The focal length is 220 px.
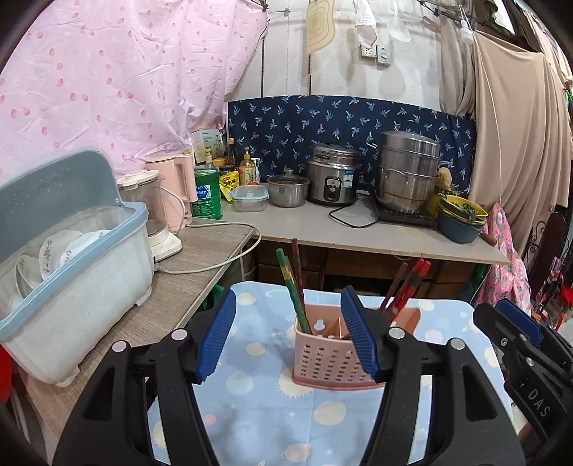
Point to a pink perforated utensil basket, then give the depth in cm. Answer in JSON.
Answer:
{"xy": [328, 353], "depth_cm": 25.7}

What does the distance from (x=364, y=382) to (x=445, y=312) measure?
1.025 ft

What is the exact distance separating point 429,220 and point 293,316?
2.342 ft

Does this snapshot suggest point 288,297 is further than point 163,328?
Yes

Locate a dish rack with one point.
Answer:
[68, 280]

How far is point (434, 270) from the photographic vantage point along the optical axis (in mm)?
781

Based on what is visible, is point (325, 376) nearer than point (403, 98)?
Yes

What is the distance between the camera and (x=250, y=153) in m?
1.25

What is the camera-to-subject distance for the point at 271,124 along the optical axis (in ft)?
3.66

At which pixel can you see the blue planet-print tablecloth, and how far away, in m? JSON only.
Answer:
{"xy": [265, 405], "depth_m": 0.270}

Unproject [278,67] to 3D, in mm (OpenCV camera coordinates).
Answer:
(-55, -969, 1033)

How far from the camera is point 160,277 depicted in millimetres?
454

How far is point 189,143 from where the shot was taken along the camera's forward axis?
96.2 cm

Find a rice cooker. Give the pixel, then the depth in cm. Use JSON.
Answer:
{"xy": [333, 176], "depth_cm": 89.1}

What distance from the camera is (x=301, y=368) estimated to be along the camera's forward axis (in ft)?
0.95

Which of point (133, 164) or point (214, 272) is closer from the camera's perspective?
point (214, 272)

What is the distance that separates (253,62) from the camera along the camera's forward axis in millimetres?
1037

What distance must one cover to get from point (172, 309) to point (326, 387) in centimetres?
32.0

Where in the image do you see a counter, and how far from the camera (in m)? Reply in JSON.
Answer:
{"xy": [358, 233], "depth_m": 0.745}

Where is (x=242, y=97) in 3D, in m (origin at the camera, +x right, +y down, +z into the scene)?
(-0.274, -0.822, 1.148)

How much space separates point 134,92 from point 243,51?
75.2cm

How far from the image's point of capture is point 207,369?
2.58 inches
